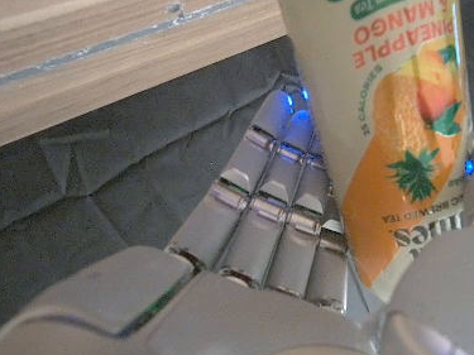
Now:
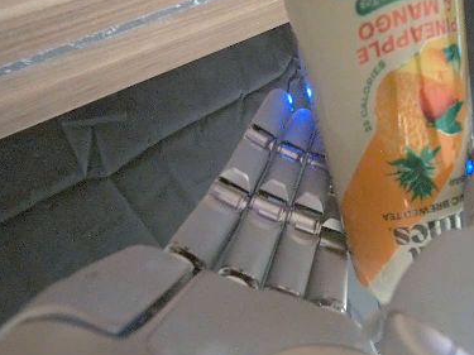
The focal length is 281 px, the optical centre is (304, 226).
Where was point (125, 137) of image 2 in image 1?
[107, 154]
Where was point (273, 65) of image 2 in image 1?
[261, 80]
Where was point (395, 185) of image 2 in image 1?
moved
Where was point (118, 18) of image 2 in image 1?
[88, 40]
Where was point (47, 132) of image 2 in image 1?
[23, 149]
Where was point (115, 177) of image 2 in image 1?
[96, 195]
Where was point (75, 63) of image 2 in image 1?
[46, 84]
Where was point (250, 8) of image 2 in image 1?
[234, 27]
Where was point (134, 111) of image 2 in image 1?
[116, 128]
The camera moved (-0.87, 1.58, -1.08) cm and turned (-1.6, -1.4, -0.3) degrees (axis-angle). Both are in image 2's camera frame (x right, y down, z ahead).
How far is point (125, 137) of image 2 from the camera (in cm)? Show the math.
Match in image 1: (107, 154)
Lens distortion: small, but non-square pixels can throw off triangulation
Estimated depth ≈ 48.3 cm
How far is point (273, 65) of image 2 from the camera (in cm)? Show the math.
Match in image 1: (261, 80)
Lens distortion: small, but non-square pixels can throw off triangulation
Estimated depth ≈ 54.3 cm
